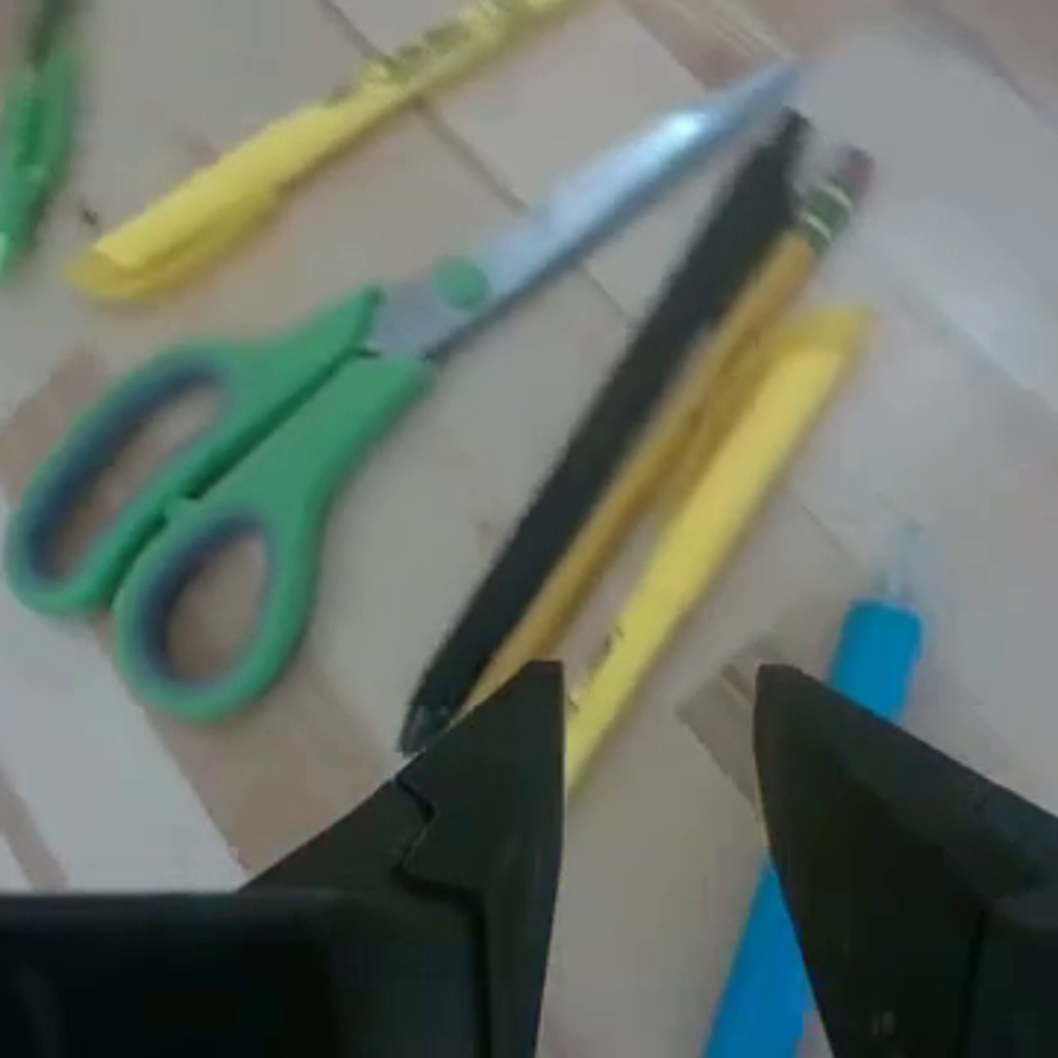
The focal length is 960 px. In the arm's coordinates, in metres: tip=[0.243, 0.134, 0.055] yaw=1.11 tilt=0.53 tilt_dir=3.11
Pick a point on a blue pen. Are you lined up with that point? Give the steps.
Blue pen: at (765, 983)
Where the gripper would land: (717, 679)
Gap right in the picture ≈ 0.009 m
Gap up in the picture ≈ -0.051 m
Picture right, in the arm's axes = (cos(yaw), sin(yaw)) = (cos(1.11), sin(1.11)) = (0.445, 0.896)
Picture up, in the arm's axes = (-sin(yaw), cos(yaw)) = (-0.896, 0.445)
Move = gap right × picture right + gap up × picture up = 0.009 × (0.445, 0.896) + (-0.051) × (-0.896, 0.445) = (0.050, -0.015) m
Goal = tip + move = (0.243, 0.134) + (0.050, -0.015) = (0.293, 0.119) m
Length of the move = √(0.050² + (-0.015)²) = 0.052 m
Lined up (within 0.02 m)? 0.052 ≥ 0.02, so no
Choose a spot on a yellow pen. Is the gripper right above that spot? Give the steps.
Yellow pen: at (700, 530)
Where the gripper would land: (717, 679)
Gap right in the picture ≈ -0.001 m
Gap up in the picture ≈ 0.027 m
Picture right, in the arm's axes = (cos(yaw), sin(yaw)) = (cos(1.11), sin(1.11)) = (0.445, 0.896)
Picture up, in the arm's axes = (-sin(yaw), cos(yaw)) = (-0.896, 0.445)
Move = gap right × picture right + gap up × picture up = -0.001 × (0.445, 0.896) + 0.027 × (-0.896, 0.445) = (-0.025, 0.011) m
Goal = tip + move = (0.243, 0.134) + (-0.025, 0.011) = (0.218, 0.145) m
Length of the move = √((-0.025)² + 0.011²) = 0.027 m
Lined up (within 0.02 m)? 0.027 ≥ 0.02, so no
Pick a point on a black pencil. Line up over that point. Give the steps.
Black pencil: at (612, 412)
Where the gripper would land: (717, 679)
Gap right in the picture ≈ -0.019 m
Gap up in the picture ≈ 0.052 m
Picture right, in the arm's axes = (cos(yaw), sin(yaw)) = (cos(1.11), sin(1.11)) = (0.445, 0.896)
Picture up, in the arm's axes = (-sin(yaw), cos(yaw)) = (-0.896, 0.445)
Move = gap right × picture right + gap up × picture up = -0.019 × (0.445, 0.896) + 0.052 × (-0.896, 0.445) = (-0.055, 0.006) m
Goal = tip + move = (0.243, 0.134) + (-0.055, 0.006) = (0.188, 0.140) m
Length of the move = √((-0.055)² + 0.006²) = 0.055 m
Lined up before the move (within 0.02 m)? 0.055 ≥ 0.02, so no
